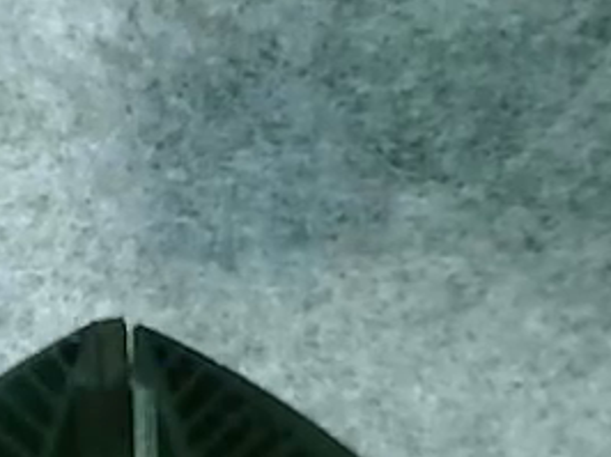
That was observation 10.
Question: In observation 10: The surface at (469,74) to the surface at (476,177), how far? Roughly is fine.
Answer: 14 millimeters

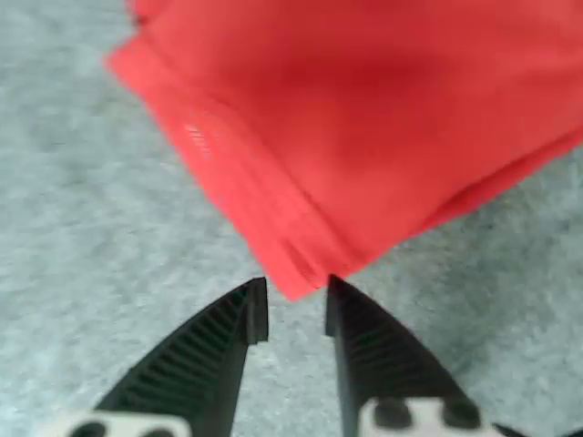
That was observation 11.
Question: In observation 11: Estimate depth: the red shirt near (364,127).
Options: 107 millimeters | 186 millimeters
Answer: 186 millimeters

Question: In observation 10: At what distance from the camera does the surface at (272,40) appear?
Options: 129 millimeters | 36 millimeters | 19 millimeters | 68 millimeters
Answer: 129 millimeters

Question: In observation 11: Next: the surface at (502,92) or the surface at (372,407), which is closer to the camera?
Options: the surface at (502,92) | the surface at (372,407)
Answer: the surface at (372,407)

